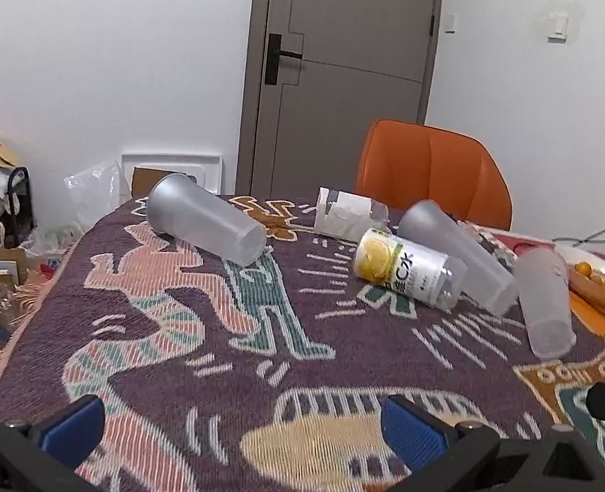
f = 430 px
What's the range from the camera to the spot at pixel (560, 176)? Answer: 114.7 cm
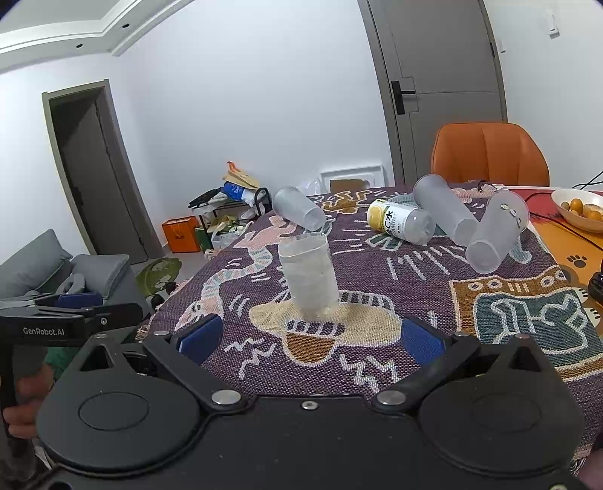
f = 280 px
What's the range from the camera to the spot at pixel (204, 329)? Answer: 10.9 cm
